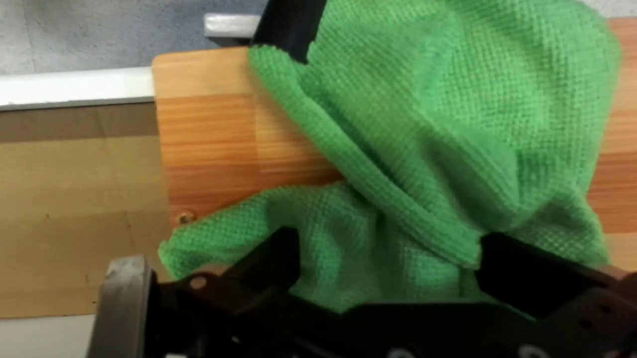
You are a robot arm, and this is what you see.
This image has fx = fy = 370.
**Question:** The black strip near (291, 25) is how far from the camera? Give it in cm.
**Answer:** Roughly 12.8 cm from the viewpoint.

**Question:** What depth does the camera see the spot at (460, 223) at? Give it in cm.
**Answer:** 12.5 cm, roughly.

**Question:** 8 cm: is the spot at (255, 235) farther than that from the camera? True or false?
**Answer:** true

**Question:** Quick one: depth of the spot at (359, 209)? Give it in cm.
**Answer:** 12.8 cm.

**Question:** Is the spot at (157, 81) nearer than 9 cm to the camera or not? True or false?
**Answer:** false

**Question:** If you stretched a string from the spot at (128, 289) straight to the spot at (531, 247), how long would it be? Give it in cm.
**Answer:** Roughly 12.1 cm in a straight line.

